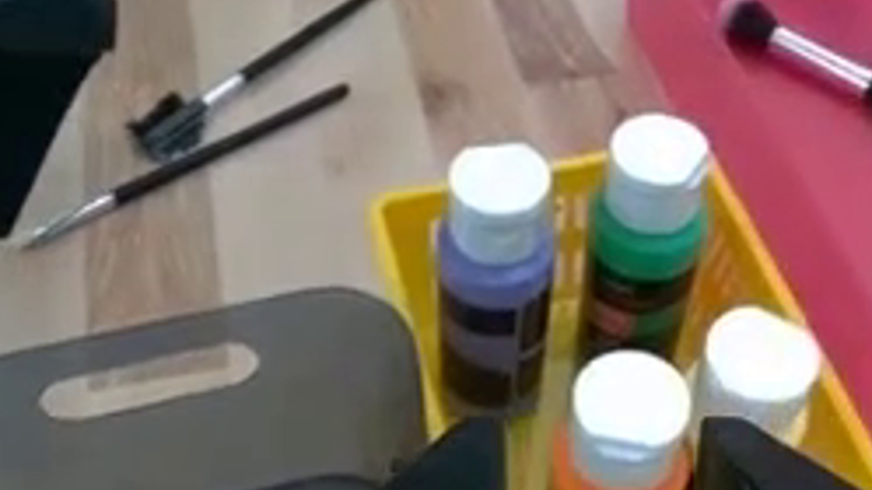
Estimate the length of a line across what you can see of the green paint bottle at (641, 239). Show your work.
Actual size ≈ 3.2 cm
Edges: (589, 234), (701, 245)
Size in pixels = √((701 − 589)² + (245 − 234)²) = 113 px
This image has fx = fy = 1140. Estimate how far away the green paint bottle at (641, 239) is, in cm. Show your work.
Distance from the camera = focal length × actual size / size in pixels = 1140 × 3.2 / 113 = 32.3 cm
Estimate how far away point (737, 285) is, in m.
0.358
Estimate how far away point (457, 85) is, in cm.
47.7
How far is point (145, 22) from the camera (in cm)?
49.6
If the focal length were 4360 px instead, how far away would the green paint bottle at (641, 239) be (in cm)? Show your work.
Distance from the camera = focal length × actual size / size in pixels = 4360 × 3.2 / 113 = 123.5 cm
